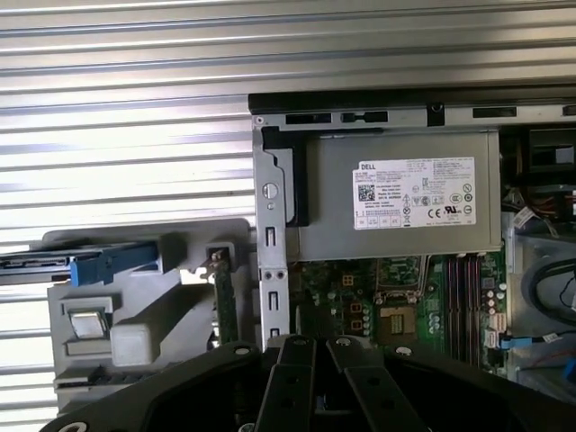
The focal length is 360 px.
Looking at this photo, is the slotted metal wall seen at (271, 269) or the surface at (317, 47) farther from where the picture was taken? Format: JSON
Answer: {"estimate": "surface at (317, 47)"}
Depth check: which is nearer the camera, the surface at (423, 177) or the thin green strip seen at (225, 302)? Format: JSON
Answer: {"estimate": "surface at (423, 177)"}
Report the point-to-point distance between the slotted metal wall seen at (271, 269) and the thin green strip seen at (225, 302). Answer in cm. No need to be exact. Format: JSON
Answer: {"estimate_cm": 13}
